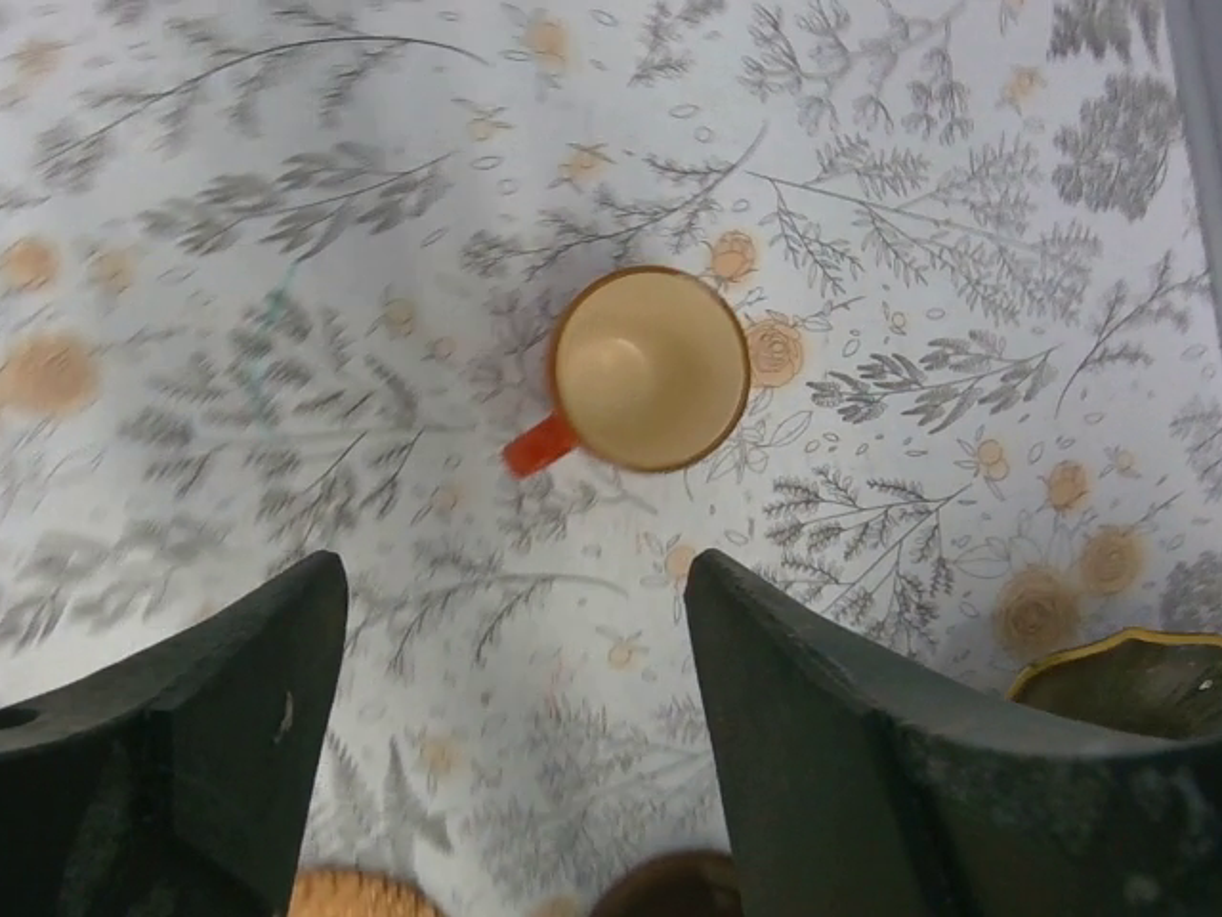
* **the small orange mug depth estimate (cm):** 26.1
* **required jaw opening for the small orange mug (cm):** 6.5
